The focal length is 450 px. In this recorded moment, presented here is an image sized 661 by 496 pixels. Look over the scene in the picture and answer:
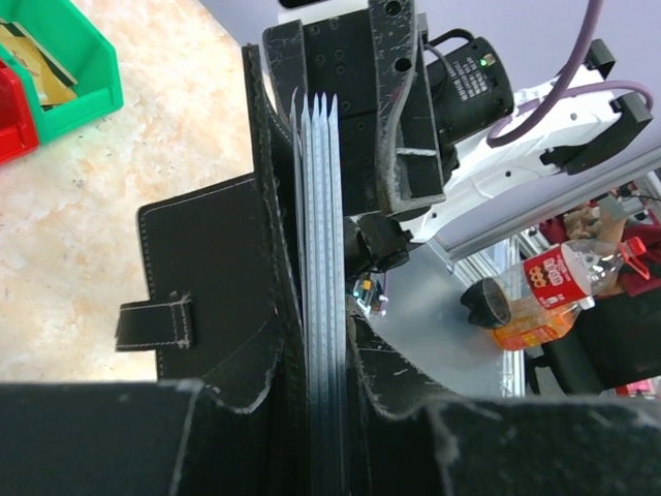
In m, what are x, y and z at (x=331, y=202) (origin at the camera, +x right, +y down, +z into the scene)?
(0.000, -0.012, 0.115)

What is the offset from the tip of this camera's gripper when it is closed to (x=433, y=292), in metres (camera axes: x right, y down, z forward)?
(0.207, 0.070, 0.744)

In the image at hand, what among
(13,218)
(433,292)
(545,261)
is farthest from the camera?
(433,292)

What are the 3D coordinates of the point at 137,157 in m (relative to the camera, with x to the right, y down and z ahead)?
(-0.234, -0.110, 0.534)

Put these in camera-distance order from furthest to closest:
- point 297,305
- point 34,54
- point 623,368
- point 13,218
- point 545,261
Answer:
point 623,368 → point 545,261 → point 34,54 → point 13,218 → point 297,305

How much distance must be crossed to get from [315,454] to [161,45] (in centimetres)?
69.3

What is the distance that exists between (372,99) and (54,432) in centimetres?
21.3

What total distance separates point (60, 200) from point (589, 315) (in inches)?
115.15

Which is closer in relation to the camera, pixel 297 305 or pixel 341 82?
pixel 297 305

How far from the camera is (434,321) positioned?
0.850 metres

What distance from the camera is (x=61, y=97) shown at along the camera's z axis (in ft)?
1.578

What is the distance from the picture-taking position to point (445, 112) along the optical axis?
0.286 metres

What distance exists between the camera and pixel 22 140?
0.404m

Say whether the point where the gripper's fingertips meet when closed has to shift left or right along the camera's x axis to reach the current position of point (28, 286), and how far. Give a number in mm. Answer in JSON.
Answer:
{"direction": "left", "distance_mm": 267}

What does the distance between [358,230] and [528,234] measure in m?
0.935

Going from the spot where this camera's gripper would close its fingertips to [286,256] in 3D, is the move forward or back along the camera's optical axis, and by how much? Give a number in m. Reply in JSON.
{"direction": "back", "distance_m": 0.044}

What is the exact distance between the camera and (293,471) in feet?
0.310

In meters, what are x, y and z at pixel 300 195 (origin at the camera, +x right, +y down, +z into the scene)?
(-0.008, -0.013, 0.115)

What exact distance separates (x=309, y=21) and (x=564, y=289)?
74.7cm

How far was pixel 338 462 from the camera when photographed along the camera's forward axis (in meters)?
0.095

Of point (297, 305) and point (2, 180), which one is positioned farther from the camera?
point (2, 180)

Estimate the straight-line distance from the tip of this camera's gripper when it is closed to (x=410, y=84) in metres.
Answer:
0.103

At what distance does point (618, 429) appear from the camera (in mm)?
33

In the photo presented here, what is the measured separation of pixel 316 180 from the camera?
0.114 meters

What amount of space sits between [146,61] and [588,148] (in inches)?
22.13

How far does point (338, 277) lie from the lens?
11.0 centimetres
